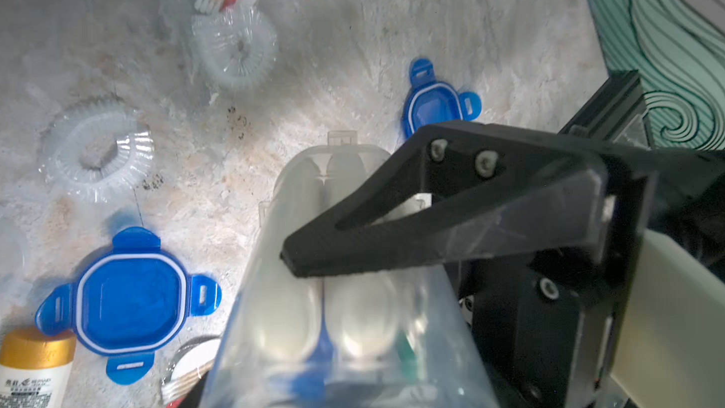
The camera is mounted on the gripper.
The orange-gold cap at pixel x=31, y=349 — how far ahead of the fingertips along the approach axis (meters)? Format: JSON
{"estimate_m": 0.10}
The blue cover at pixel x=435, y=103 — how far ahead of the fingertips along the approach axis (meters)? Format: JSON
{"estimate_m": 0.33}
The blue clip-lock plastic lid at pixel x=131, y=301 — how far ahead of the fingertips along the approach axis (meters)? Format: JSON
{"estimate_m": 0.15}
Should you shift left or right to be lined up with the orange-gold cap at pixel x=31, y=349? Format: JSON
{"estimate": "left"}
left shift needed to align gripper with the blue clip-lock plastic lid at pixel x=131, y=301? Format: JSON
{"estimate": true}
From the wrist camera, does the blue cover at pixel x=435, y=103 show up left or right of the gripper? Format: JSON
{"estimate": "right"}
